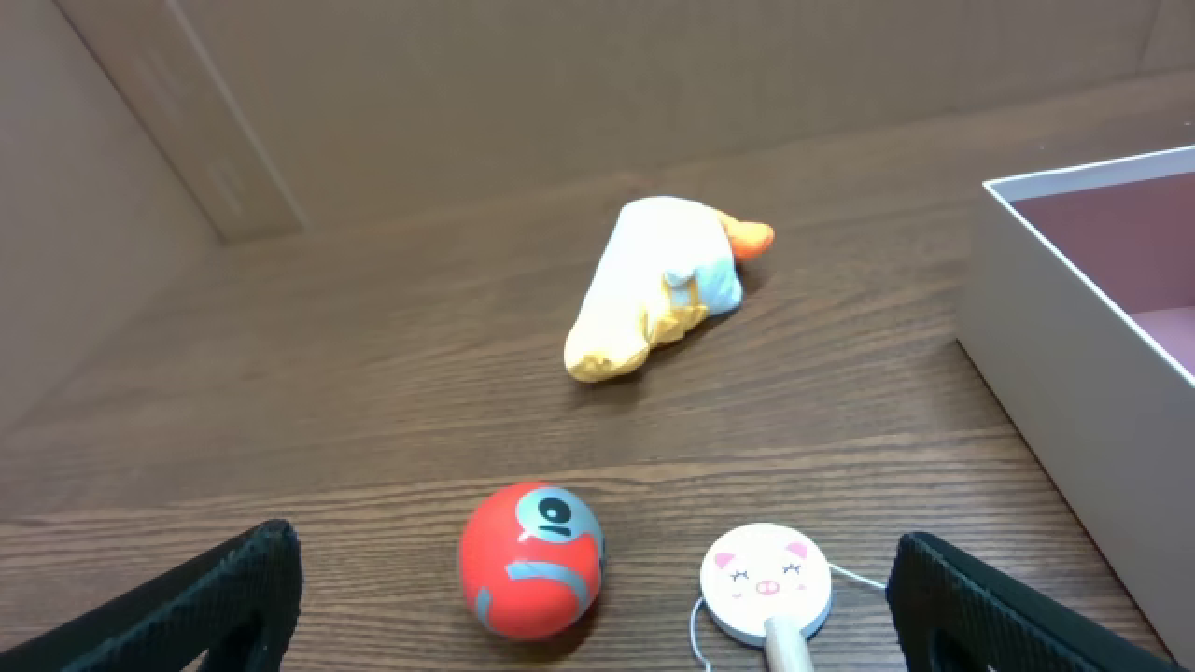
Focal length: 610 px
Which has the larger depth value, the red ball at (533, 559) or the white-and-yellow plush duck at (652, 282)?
The white-and-yellow plush duck
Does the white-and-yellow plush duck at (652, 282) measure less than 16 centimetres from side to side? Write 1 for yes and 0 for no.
1
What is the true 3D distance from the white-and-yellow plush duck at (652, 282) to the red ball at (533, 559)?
17.7 centimetres
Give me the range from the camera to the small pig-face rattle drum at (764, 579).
23.6 centimetres
